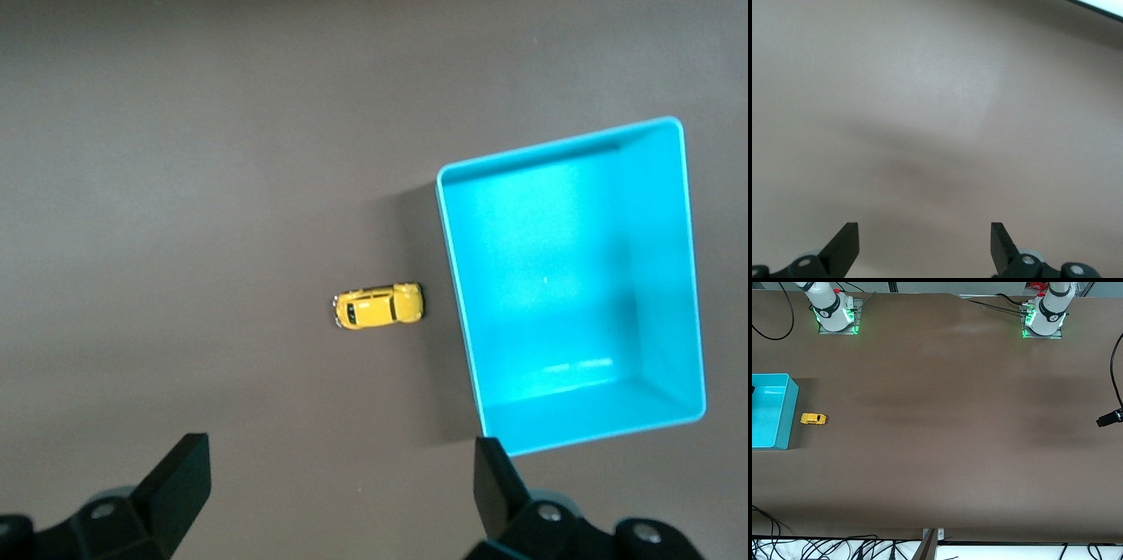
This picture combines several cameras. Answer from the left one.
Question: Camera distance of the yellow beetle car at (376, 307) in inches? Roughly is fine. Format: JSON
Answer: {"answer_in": 21}

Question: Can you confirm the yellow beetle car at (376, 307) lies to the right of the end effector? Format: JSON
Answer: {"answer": true}

